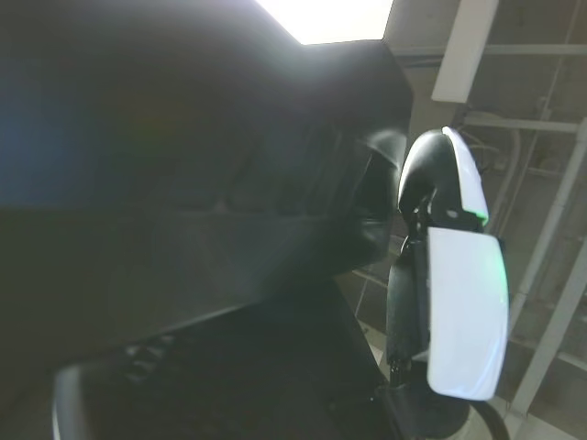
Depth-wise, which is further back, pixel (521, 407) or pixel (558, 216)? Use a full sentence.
Between pixel (558, 216) and pixel (521, 407), the one that lies farther from the camera is pixel (521, 407).
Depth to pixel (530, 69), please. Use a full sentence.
The distance from the camera to pixel (530, 69) comes out to 1.77 m.
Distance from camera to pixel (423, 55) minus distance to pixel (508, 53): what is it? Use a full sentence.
Measured from the camera, pixel (423, 55) sits behind pixel (508, 53) by 0.29 m.
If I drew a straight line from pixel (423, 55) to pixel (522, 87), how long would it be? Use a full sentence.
Between pixel (423, 55) and pixel (522, 87), the distance is 0.67 m.
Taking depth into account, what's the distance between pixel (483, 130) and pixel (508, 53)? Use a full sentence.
From pixel (483, 130) to pixel (508, 53) it is 0.46 m.
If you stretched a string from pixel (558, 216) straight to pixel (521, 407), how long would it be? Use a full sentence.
The distance separating pixel (558, 216) and pixel (521, 407) is roughly 1.42 m.
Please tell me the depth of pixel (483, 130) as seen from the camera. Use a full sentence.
The z-distance from the camera to pixel (483, 130) is 2.02 m.
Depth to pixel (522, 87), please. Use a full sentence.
Pixel (522, 87) has a depth from the camera of 1.82 m.
